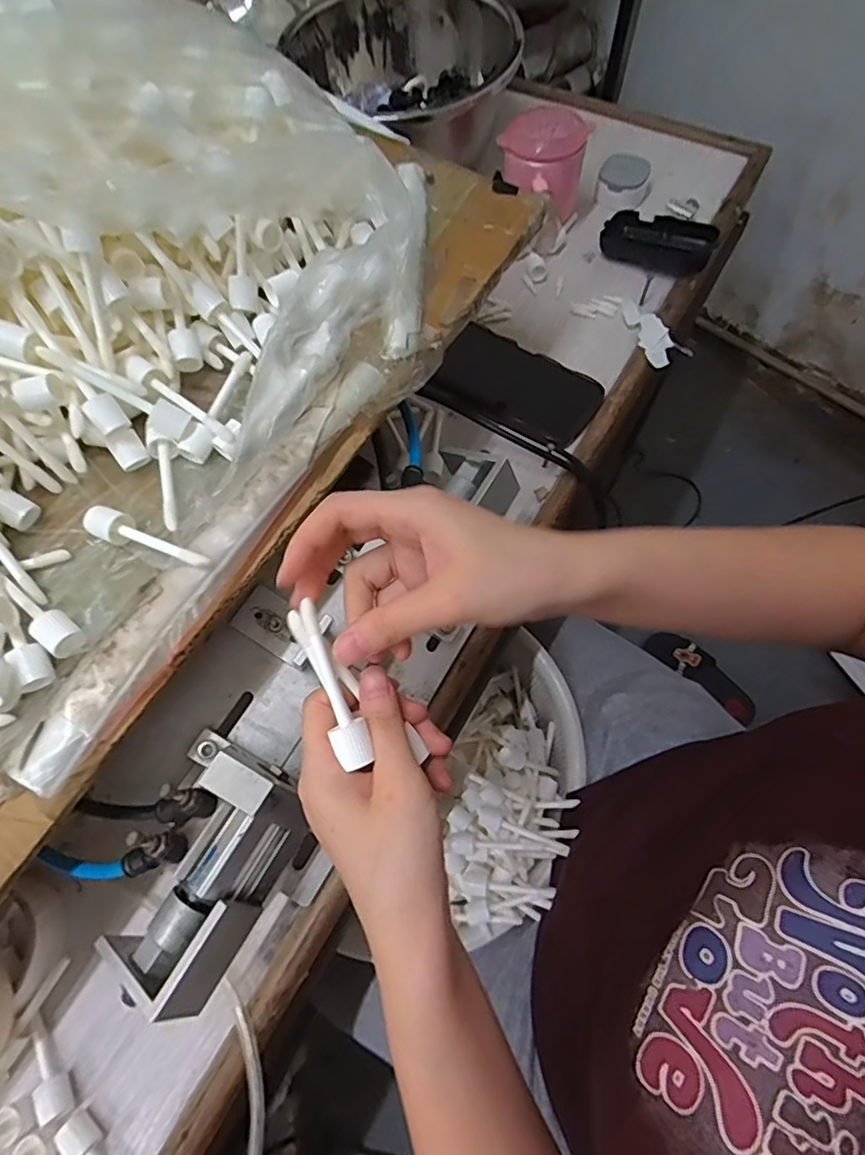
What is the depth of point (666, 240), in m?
0.57
